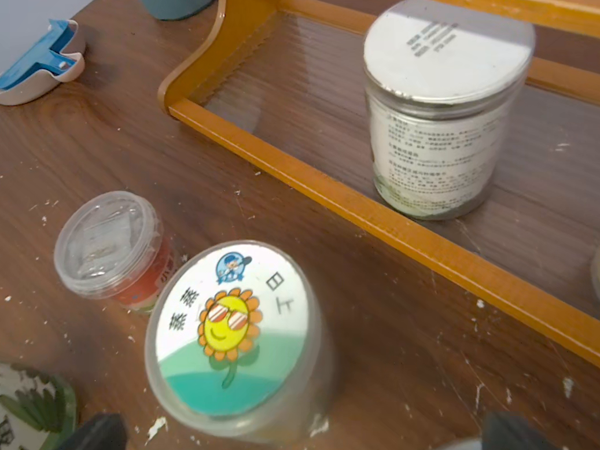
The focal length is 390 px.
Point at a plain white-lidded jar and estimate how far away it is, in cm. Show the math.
Location: (448, 59)
Opposite edges: (367, 95), (505, 128)
Span in pixels = sqrt((505 - 367)**2 + (128 - 95)**2) = 142 px
Actual span ~ 7.7 cm
Depth = focal length * actual span / span in pixels = 390 * 7.7 / 142 = 21.1 cm
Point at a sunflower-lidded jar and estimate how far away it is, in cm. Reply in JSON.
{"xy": [240, 350], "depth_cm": 17.7}
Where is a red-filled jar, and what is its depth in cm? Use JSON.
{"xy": [113, 254], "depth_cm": 25.6}
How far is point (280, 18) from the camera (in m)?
0.447
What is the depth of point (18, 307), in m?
0.332
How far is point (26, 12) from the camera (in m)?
0.559
